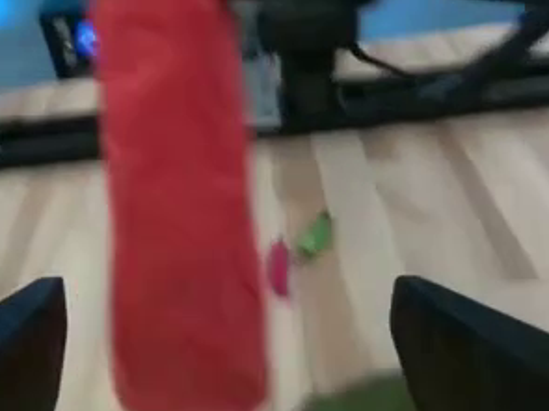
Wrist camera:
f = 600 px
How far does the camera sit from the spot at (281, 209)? ~21 inches
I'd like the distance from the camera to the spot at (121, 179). ~4 inches
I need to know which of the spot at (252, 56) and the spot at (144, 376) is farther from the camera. The spot at (252, 56)
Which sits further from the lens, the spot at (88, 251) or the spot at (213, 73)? The spot at (88, 251)
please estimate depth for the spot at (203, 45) ~3 inches
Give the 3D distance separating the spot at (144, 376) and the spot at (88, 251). ~16 inches
